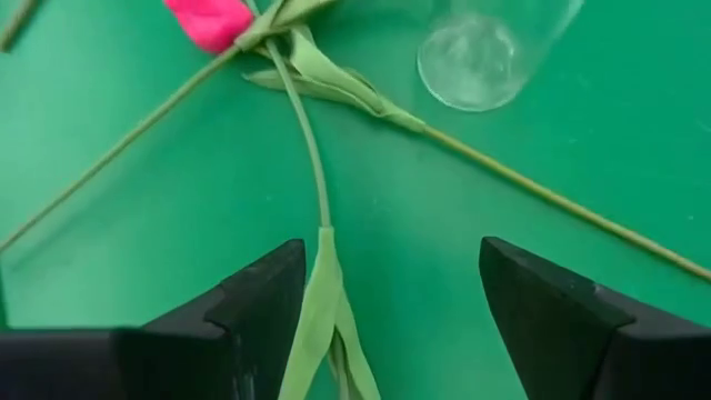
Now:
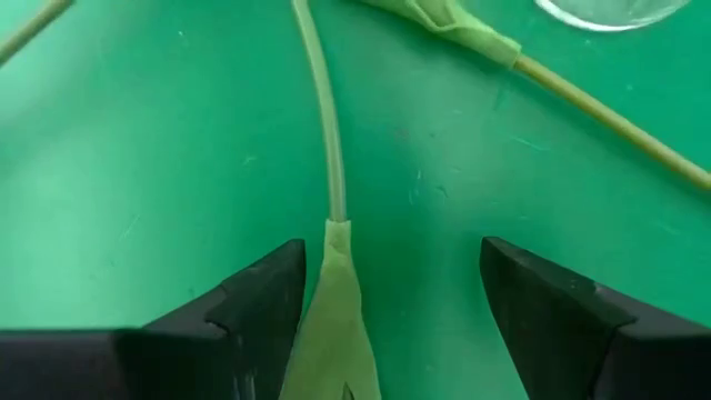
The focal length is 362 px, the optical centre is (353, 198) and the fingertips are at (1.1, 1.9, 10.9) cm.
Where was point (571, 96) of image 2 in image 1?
[460, 149]
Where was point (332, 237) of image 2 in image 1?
[323, 238]
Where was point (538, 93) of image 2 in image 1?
[441, 149]
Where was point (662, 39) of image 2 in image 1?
[512, 114]
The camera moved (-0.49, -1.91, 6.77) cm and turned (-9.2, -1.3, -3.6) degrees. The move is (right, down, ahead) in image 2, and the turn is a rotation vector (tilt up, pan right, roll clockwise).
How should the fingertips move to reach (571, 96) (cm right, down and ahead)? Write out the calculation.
Match in image 1: (460, 149)
Lens distortion: small
Corrected for the turn = (460, 149) rotated by (9.2, 1.3, 3.6) degrees = (478, 95)
Disparity in x = 478 - 571 = -93 px
Pixels from centre = 478 - 353 = 125 px
Depth = (focal length × move right - pixels from centre × move ahead) / disparity = (362 × (-0.49) - 125 × 6.77) / (-93) = (-177.38 - 846.25) / (-93) = -1023.63 / (-93) = 11.0 cm
Right of the camera = (x - centre x) × depth / focal length = (571 - 353) × 11.0 / 362 = 6.6 cm
Down from the camera = (y - centre y) × depth / focal length = (96 - 198) × 11.0 / 362 = -3.1 cm
From the fingertips = (right, down, depth) - fingertips = (6.6, -3.1, 11.0) - (1.1, 1.9, 10.9) = (5.5, -5.0, 0.1) cm
Is that point where the fingertips would close? no
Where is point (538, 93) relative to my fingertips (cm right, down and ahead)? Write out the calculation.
Match in image 1: (441, 149)
Lens distortion: small
Corrected for the turn = (441, 149) rotated by (9.2, 1.3, 3.6) degrees = (458, 94)
Disparity in x = 458 - 538 = -80 px
Pixels from centre = 458 - 353 = 105 px
Depth = (focal length × move right - pixels from centre × move ahead) / disparity = (362 × (-0.49) - 105 × 6.77) / (-80) = (-177.38 - 710.85) / (-80) = -888.23 / (-80) = 11.1 cm
Right of the camera = (x - centre x) × depth / focal length = (538 - 353) × 11.1 / 362 = 5.7 cm
Down from the camera = (y - centre y) × depth / focal length = (93 - 198) × 11.1 / 362 = -3.2 cm
From the fingertips = (right, down, depth) - fingertips = (5.7, -3.2, 11.1) - (1.1, 1.9, 10.9) = (4.6, -5.1, 0.2) cm
Is that point where the fingertips would close? no
